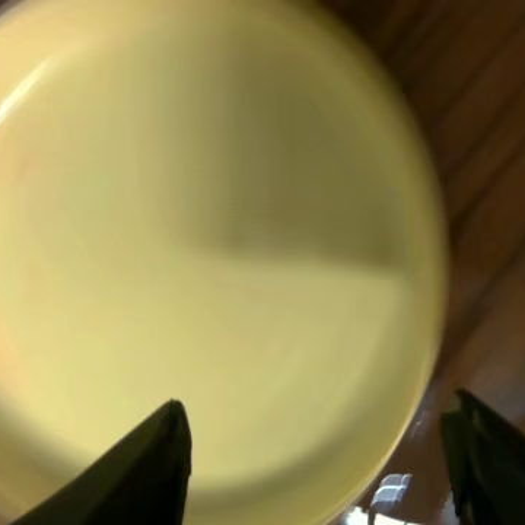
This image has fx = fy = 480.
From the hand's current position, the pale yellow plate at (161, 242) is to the left.
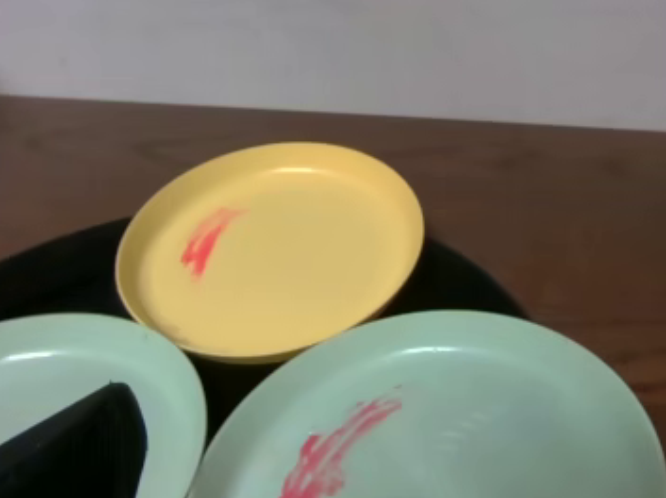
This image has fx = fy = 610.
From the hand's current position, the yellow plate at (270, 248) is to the left.
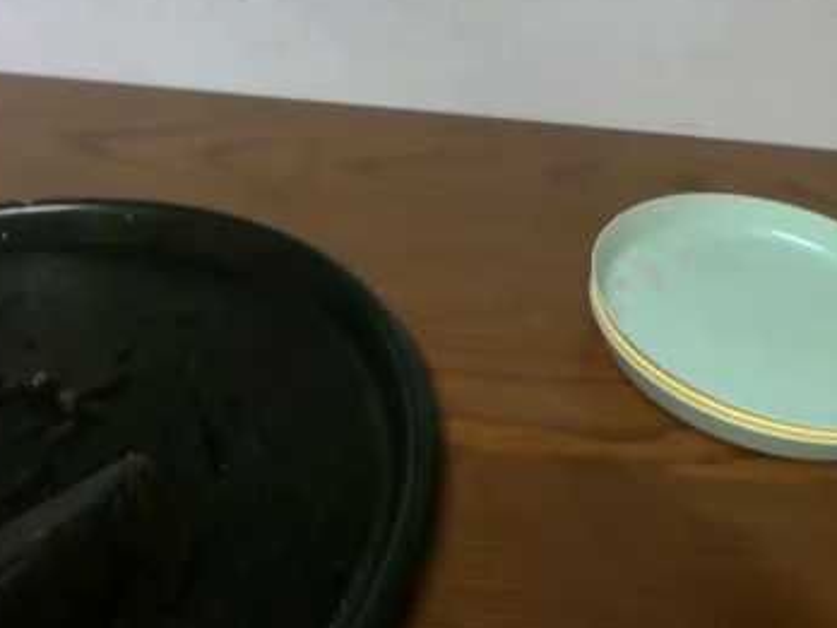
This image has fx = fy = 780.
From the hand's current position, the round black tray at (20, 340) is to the left.
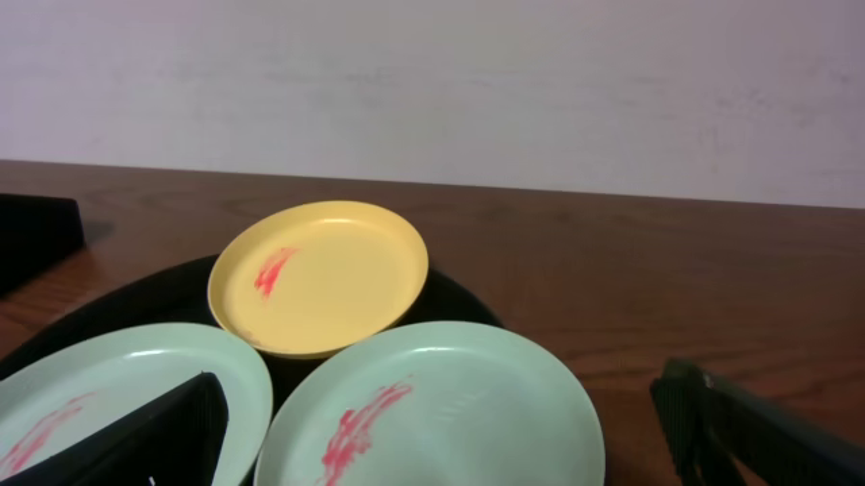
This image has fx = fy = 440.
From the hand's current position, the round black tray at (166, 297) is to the left.
